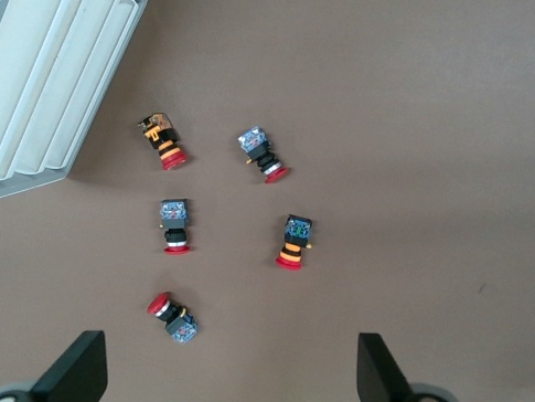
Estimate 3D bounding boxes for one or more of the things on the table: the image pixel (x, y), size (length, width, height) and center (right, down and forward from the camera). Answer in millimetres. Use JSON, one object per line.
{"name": "small toy figure", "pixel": [158, 128], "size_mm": [74, 35, 35], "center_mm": [-141, -83, 589]}
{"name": "small toy figure", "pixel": [255, 144], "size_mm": [78, 37, 29], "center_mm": [-7, -63, 599]}
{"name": "small toy figure", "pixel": [180, 325], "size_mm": [81, 40, 29], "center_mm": [-139, 174, 641]}

